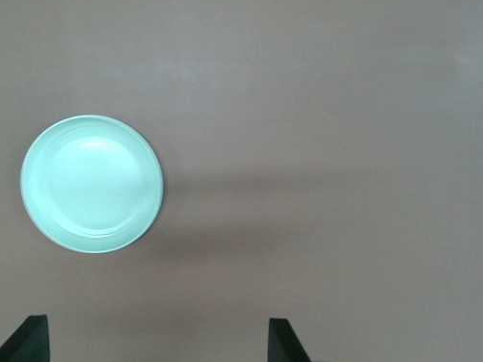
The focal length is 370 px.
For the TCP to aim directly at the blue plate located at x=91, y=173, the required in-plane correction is 12.5 cm left and 3.9 cm up.
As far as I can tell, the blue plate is 54.4 cm from the camera.
